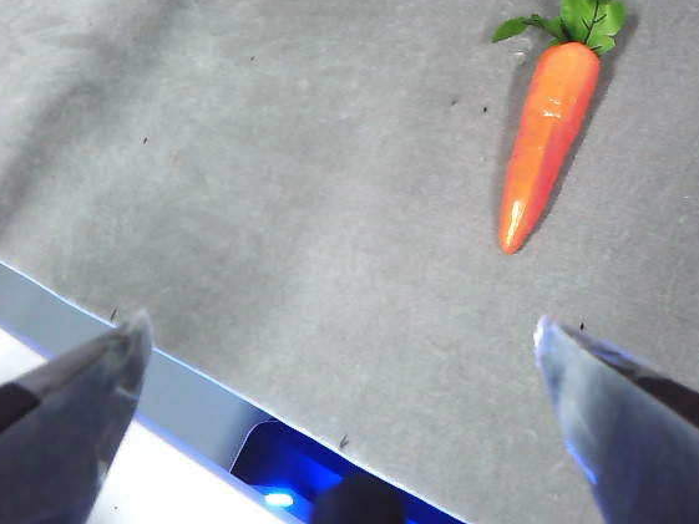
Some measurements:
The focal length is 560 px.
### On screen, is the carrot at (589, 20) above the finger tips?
Yes.

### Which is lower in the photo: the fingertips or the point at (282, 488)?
The point at (282, 488).

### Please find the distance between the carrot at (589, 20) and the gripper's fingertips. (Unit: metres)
0.328 metres.

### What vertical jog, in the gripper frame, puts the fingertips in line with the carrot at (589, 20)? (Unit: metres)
Up 0.063 metres.

